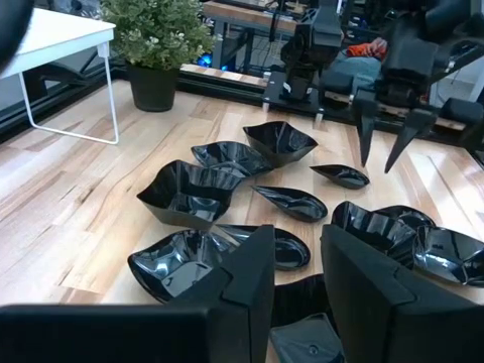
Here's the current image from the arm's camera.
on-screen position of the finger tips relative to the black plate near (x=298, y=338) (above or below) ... Above.
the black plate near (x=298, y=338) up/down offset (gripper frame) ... 6 in down.
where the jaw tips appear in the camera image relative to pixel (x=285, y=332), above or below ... Above.
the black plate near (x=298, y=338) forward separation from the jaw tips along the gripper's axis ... 4 in.
